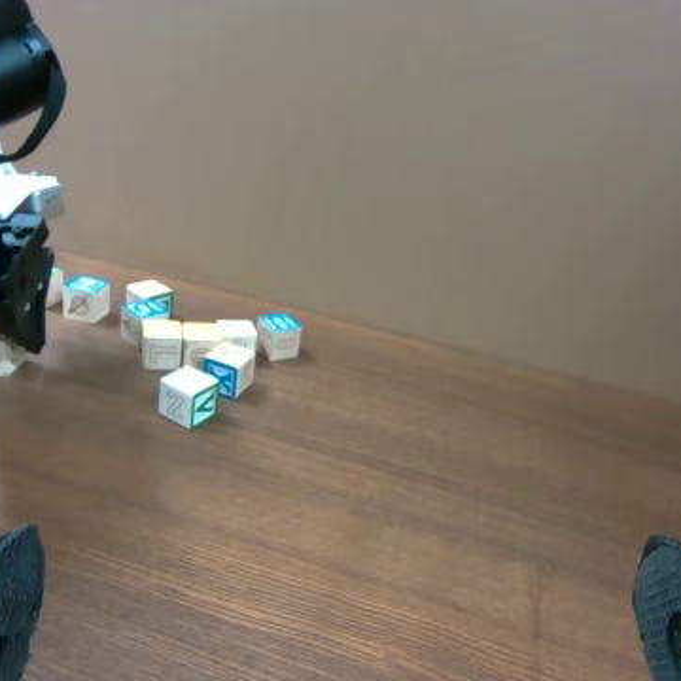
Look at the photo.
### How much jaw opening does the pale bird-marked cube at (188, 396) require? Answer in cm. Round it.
4 cm

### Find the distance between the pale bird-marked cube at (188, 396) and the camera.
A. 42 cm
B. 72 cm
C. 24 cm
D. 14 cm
A

